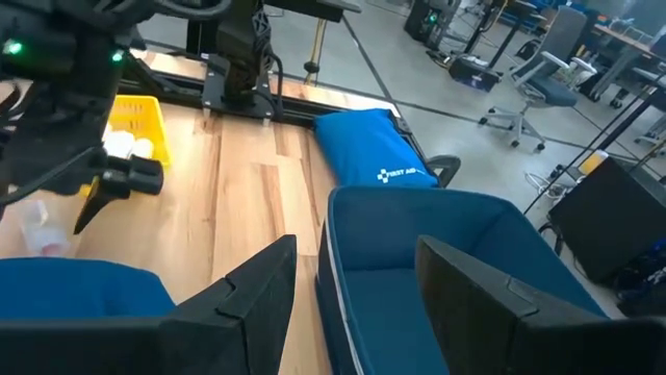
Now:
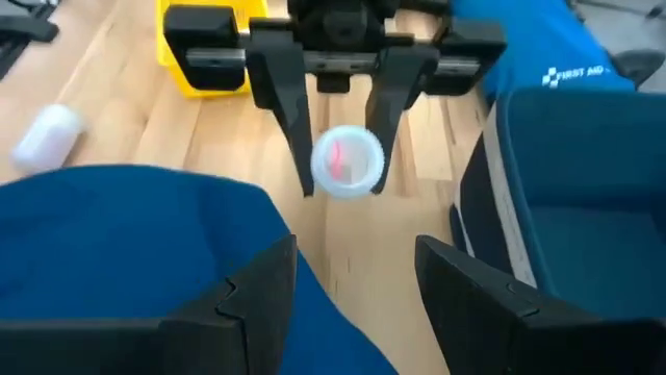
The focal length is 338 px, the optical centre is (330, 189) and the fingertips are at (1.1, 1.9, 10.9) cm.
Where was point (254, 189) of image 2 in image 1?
[144, 270]
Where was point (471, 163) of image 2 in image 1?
[321, 240]
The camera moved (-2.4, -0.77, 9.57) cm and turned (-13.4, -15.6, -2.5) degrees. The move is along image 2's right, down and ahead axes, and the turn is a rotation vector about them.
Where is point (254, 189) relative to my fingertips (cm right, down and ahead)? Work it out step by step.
In image 1: (144, 270)
Lens distortion: small
Without the rotation = (144, 270) rotated by (13.4, 15.6, 2.5) degrees = (252, 180)
Shift in y = 180 - 189 = -9 px, too small to triangulate
Depth ≈ 25.9 cm
Right of the camera = (x - centre x) * depth / focal length = (254 - 330) * 25.9 / 338 = -5.8 cm
Down from the camera = (y - centre y) * depth / focal length = (189 - 189) * 25.9 / 338 = 0.0 cm
From the fingertips = (right, down, depth) - fingertips = (-5.8, 0.0, 25.9) - (1.1, 1.9, 10.9) = (-6.9, -1.9, 15.0) cm
Between the fingers? no
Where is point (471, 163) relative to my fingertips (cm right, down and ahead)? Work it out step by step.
In image 1: (321, 240)
Lens distortion: small
Without the rotation = (321, 240) rotated by (13.4, 15.6, 2.5) degrees = (414, 162)
Shift in x = 414 - 471 = -57 px
Pixels from centre = 414 - 330 = 84 px
Depth = (focal length * move right - pixels from centre * move ahead) / shift = (338 * (-2.4) - 84 * 9.57) / (-57) = (-811.2 - 803.88) / (-57) = -1615.08 / (-57) = 28.3 cm
Right of the camera ≈ 12.0 cm
Down from the camera ≈ -2.3 cm
From the fingertips = (right, down, depth) - fingertips = (12.0, -2.3, 28.3) - (1.1, 1.9, 10.9) = (10.9, -4.2, 17.4) cm
Between the fingers? no
